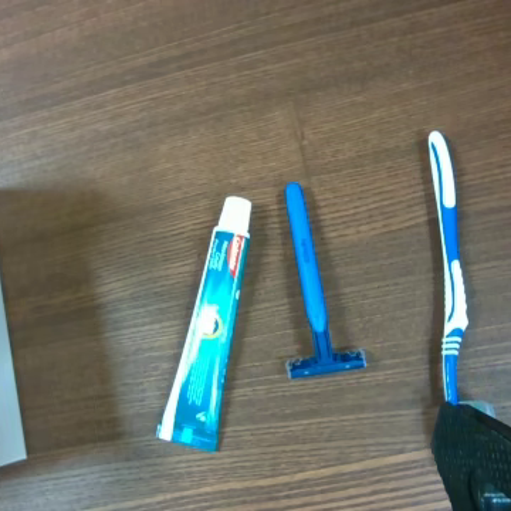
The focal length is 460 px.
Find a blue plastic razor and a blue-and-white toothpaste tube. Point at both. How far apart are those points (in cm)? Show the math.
Blue plastic razor: at (330, 362), depth: about 24.7 cm
Blue-and-white toothpaste tube: at (190, 420), depth: about 25.5 cm
Difference in the image plane: about 8.3 cm
Depth difference = 25.5 - 24.7 = 0.8 cm
Straight-line distance = sqrt(difference in the image plane^2 + depth difference^2) = sqrt(8.3^2 + 0.8^2) = 8.3 cm
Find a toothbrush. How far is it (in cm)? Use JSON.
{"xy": [443, 169], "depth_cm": 26.4}
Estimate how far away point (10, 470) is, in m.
0.275
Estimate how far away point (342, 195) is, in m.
0.282
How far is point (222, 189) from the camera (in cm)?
29.6
